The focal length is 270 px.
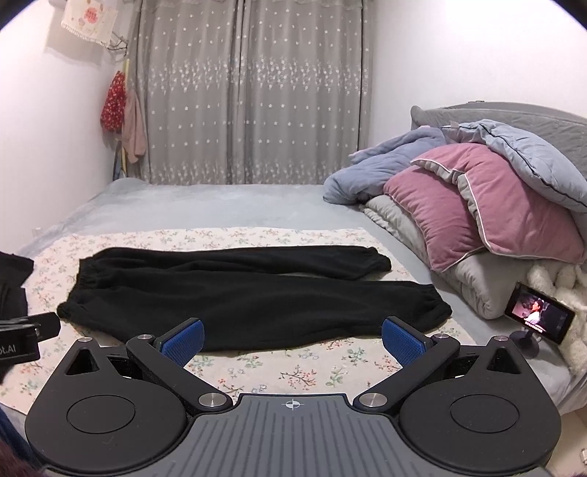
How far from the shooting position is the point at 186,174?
2328mm

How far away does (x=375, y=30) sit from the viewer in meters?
2.194

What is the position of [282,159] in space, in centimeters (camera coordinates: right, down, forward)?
(-14.1, -89.0, 246.6)

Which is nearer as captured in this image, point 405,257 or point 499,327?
point 499,327

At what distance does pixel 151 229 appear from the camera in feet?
3.022

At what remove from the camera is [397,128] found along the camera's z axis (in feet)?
7.094

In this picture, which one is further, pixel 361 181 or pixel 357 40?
pixel 357 40

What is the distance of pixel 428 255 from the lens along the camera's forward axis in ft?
2.253

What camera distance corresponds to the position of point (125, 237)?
82.3 centimetres

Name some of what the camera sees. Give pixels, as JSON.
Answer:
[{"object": "lit phone", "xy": [539, 312]}]

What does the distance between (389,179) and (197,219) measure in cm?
82.5

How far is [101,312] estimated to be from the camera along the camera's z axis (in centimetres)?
43.6

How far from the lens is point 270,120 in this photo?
236.4 cm

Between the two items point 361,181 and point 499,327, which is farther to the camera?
point 361,181

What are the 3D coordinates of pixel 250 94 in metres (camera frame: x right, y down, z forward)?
(-0.439, -1.505, 2.248)

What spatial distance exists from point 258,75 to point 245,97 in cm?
25.4

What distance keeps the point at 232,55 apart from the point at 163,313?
2631mm

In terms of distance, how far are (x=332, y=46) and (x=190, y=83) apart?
1.463 metres
